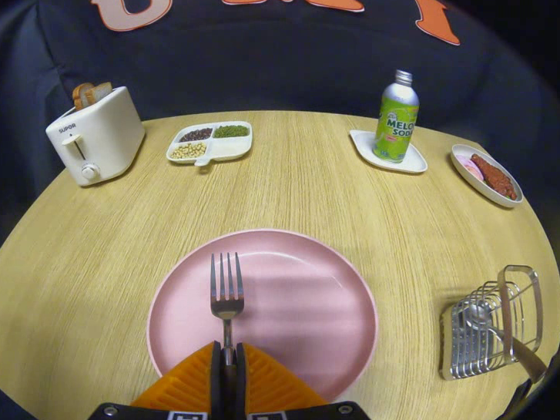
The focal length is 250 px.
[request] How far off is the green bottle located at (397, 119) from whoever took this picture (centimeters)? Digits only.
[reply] 35.0
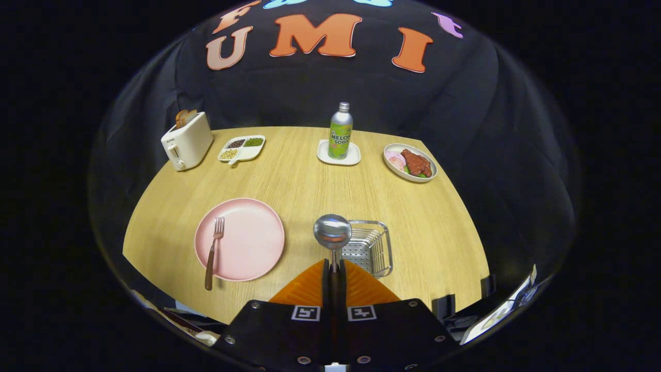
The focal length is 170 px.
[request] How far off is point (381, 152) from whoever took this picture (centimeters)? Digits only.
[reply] 56.9
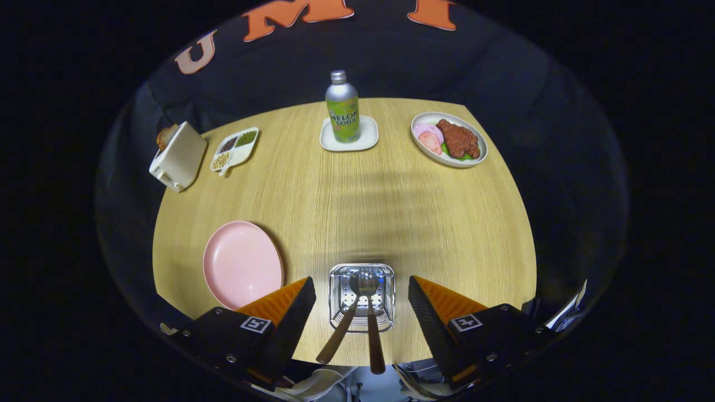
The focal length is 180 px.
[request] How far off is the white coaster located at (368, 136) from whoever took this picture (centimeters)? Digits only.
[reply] 39.4
